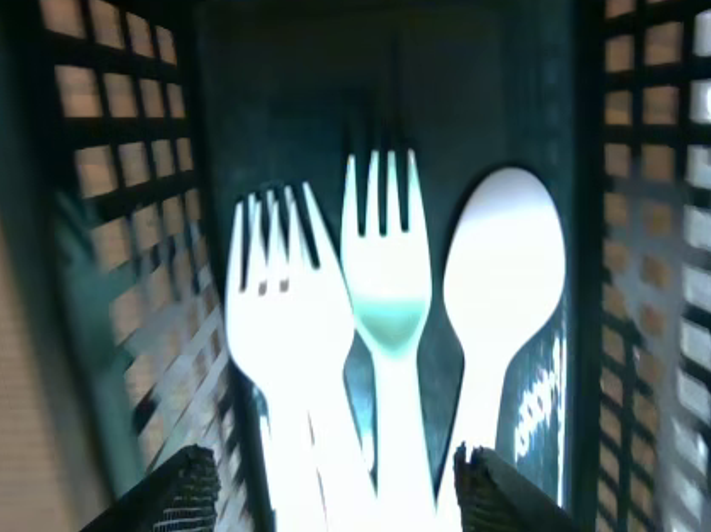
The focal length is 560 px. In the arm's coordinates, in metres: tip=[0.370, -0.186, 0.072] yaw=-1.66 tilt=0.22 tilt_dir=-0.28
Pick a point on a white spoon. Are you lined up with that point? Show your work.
White spoon: at (506, 257)
Where the gripper would land: (317, 338)
Offset right in the image ~ 0.055 m
Offset up in the image ~ 0.025 m
Image right, in the arm's axes = (cos(yaw), sin(yaw)) = (cos(-1.66), sin(-1.66)) = (-0.089, -0.996)
Image up, in the arm's axes = (-sin(yaw), cos(yaw)) = (0.996, -0.089)
Move = offset right * image right + offset up * image up = 0.055 * (-0.089, -0.996) + 0.025 * (0.996, -0.089) = (0.020, -0.057) m
New position = tip + move = (0.370, -0.186) + (0.020, -0.057) = (0.390, -0.243) m
Length of the move = sqrt(0.020**2 + (-0.057)**2) = 0.060 m
Lined up (within 0.02 m)? 0.060 >= 0.02, so no
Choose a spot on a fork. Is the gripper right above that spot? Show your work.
Fork: at (385, 260)
Where the gripper would land: (317, 338)
Offset right in the image ~ 0.020 m
Offset up in the image ~ 0.024 m
Image right, in the arm's axes = (cos(yaw), sin(yaw)) = (cos(-1.66), sin(-1.66)) = (-0.089, -0.996)
Image up, in the arm's axes = (-sin(yaw), cos(yaw)) = (0.996, -0.089)
Move = offset right * image right + offset up * image up = 0.020 * (-0.089, -0.996) + 0.024 * (0.996, -0.089) = (0.022, -0.022) m
New position = tip + move = (0.370, -0.186) + (0.022, -0.022) = (0.392, -0.208) m
Length of the move = sqrt(0.022**2 + (-0.022)**2) = 0.031 m
Lined up (within 0.02 m)? 0.031 >= 0.02, so no
